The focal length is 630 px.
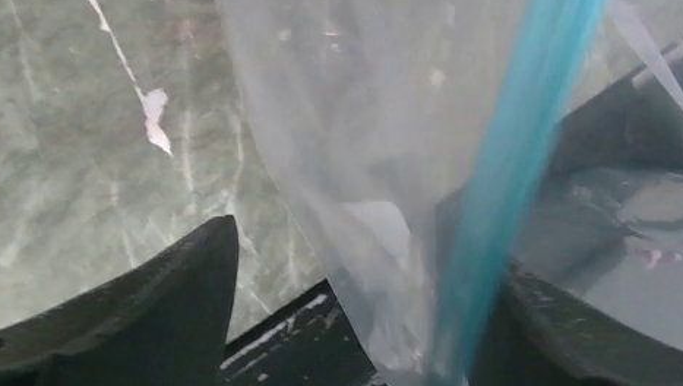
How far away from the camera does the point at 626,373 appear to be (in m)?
0.064

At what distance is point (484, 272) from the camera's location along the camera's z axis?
0.367ft

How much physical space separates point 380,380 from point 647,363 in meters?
0.328

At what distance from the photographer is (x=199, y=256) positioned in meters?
0.117

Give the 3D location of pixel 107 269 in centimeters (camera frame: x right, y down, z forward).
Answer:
(-11.1, 3.6, 30.7)

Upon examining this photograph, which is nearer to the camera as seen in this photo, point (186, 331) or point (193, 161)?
point (186, 331)

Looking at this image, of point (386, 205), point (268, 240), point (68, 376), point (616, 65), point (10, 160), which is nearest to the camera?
point (68, 376)

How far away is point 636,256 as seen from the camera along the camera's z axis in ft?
1.640

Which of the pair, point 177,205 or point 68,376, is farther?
point 177,205

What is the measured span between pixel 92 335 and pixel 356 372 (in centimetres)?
31.1

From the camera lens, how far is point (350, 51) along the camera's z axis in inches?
14.27

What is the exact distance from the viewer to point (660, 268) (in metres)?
0.515

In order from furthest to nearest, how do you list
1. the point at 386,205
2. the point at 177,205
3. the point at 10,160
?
the point at 386,205, the point at 177,205, the point at 10,160

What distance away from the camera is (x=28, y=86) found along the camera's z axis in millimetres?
285

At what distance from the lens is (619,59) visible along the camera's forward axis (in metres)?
0.485

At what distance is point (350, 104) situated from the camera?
0.364m

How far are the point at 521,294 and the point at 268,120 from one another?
260 mm

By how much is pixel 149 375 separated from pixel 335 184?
0.272m

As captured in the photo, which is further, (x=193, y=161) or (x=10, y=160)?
(x=193, y=161)

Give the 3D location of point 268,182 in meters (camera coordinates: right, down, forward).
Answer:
(-0.039, -0.006, 0.345)

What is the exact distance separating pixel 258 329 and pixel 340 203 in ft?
0.271

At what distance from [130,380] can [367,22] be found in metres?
0.310

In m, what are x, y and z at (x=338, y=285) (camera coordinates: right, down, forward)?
(-0.001, 0.053, 0.370)
